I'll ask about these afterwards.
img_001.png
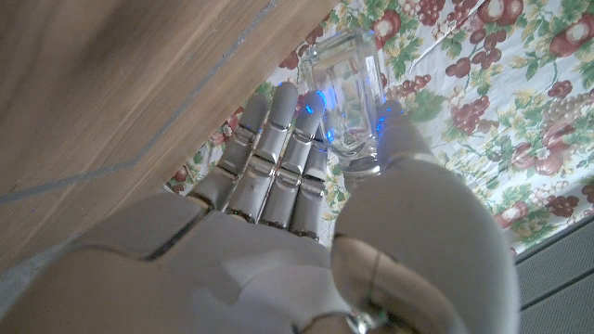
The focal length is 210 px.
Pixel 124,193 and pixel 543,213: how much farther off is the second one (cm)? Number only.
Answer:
13.3
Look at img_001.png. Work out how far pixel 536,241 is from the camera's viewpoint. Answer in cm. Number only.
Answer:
57.2
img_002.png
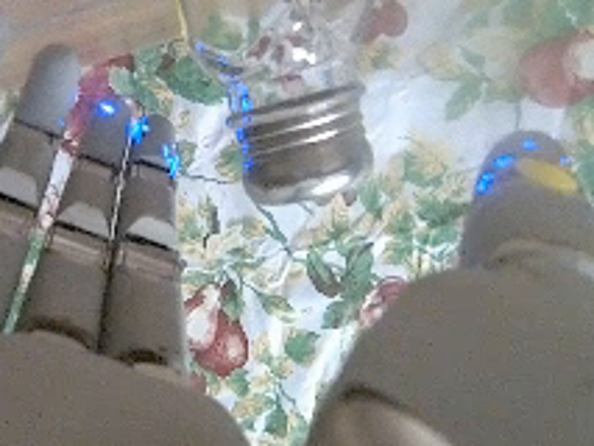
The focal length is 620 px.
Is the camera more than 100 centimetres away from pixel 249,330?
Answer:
nope
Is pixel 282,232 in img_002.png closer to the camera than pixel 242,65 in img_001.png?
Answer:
nope
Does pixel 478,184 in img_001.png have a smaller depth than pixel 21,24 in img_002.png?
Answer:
nope
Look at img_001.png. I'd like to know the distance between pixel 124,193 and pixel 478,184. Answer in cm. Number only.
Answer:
87.9
